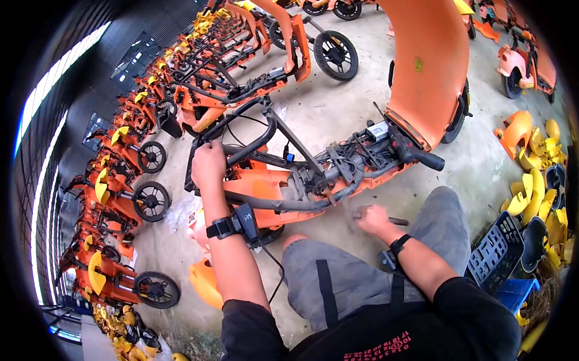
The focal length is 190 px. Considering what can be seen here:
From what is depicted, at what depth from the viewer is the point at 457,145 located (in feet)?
2.071

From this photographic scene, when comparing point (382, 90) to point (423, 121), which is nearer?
point (423, 121)

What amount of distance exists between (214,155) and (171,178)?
1482mm

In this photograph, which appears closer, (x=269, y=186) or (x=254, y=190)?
(x=254, y=190)

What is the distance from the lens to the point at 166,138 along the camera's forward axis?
6.945 ft

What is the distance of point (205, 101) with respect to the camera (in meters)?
1.155

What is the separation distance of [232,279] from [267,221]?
0.344 m

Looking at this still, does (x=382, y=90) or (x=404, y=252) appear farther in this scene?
(x=382, y=90)

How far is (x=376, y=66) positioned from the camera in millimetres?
1034

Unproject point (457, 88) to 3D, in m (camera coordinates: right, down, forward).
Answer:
(0.467, -0.268, 0.308)

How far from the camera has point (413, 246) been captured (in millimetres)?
372

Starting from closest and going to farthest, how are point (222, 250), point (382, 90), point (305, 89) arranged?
point (222, 250), point (382, 90), point (305, 89)

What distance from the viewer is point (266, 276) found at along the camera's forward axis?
2.582 ft

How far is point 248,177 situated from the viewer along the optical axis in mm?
688

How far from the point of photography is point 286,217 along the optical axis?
2.073 ft

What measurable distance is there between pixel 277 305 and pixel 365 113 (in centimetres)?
111.3

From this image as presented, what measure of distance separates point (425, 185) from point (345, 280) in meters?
0.581

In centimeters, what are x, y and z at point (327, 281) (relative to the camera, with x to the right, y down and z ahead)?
(10.4, 28.3, 45.6)

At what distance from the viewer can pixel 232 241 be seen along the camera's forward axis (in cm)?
30.6

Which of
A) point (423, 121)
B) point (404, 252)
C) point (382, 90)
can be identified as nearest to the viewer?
point (404, 252)

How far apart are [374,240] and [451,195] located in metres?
0.416

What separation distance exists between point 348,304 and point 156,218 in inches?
65.19

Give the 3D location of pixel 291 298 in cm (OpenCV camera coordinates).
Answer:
(0.3, 34.8, 47.1)
